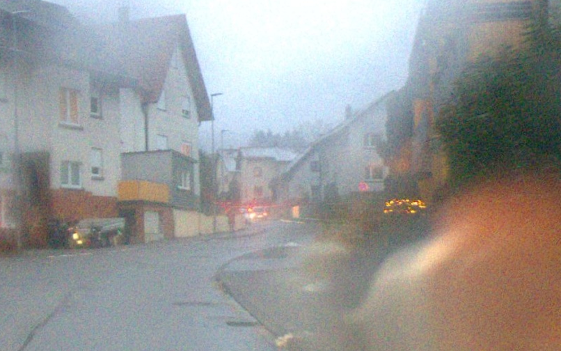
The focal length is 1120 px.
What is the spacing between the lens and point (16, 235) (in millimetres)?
38466

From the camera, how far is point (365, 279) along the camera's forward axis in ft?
71.1

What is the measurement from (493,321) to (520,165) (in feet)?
5.80

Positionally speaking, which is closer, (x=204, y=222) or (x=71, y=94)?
(x=71, y=94)

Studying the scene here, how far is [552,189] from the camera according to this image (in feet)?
39.5

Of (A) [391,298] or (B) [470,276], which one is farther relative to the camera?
(A) [391,298]

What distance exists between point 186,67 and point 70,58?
22648mm

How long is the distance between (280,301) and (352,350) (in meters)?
7.33

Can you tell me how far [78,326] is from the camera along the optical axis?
15.2 metres

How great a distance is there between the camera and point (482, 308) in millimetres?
13336

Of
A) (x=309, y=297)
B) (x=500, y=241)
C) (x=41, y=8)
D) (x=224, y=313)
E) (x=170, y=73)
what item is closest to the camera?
(x=500, y=241)

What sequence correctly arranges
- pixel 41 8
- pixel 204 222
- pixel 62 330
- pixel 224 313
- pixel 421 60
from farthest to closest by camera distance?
1. pixel 204 222
2. pixel 41 8
3. pixel 421 60
4. pixel 224 313
5. pixel 62 330

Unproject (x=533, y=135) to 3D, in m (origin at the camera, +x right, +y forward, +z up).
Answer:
(2.56, 11.53, 0.39)

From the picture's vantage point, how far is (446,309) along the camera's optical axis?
16.2m

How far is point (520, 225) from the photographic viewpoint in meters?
11.8

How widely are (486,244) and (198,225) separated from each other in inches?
1944

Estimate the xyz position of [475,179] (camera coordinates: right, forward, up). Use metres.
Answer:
(2.27, 13.18, -0.05)

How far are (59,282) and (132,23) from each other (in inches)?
1902

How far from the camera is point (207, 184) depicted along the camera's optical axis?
75306 millimetres

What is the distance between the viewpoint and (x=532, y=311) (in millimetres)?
11610

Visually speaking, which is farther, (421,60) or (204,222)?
(204,222)

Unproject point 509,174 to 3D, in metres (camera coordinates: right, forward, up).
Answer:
(2.57, 12.75, 0.01)

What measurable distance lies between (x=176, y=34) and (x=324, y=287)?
50.3 m
